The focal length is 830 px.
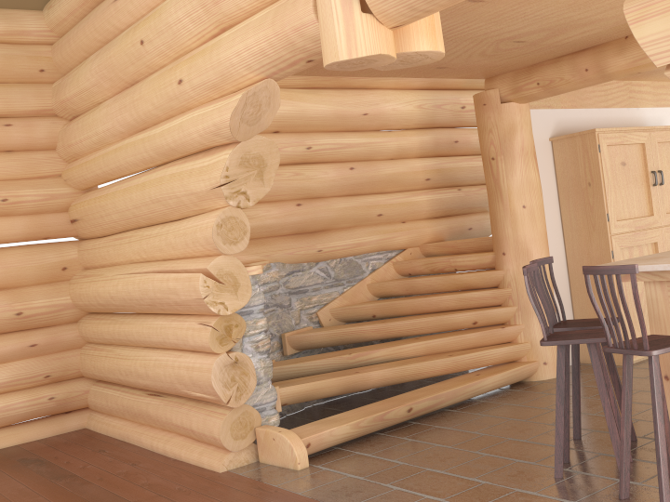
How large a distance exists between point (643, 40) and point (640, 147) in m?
6.07

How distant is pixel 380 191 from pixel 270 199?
1397mm

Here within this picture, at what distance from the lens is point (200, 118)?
19.8 feet

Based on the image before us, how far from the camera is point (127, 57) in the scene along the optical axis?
23.0ft

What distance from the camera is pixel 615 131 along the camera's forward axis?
832 cm

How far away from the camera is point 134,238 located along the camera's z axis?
7.60 m

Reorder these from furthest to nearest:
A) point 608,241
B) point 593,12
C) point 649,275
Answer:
1. point 608,241
2. point 593,12
3. point 649,275

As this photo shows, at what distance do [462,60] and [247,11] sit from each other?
7.58ft

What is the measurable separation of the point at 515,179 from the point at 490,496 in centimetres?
391

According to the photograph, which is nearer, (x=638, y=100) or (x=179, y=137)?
(x=179, y=137)

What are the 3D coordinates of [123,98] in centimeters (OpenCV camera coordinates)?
(-181, -132, 715)

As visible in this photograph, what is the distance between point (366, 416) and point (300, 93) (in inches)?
134

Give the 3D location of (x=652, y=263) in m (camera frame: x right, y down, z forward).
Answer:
(1.91, 0.08, 4.88)

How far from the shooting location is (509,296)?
815 centimetres

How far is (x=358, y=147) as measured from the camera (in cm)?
866

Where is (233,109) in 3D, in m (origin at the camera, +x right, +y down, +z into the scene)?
(-0.69, -0.96, 5.61)

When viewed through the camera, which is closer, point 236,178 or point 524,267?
point 524,267

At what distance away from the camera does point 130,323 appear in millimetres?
7633

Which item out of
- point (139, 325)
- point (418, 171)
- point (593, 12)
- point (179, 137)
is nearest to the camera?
point (593, 12)

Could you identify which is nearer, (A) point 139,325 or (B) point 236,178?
(B) point 236,178

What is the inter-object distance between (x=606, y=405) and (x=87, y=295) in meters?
5.23

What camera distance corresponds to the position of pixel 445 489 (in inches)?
204

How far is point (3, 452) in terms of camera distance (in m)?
8.14
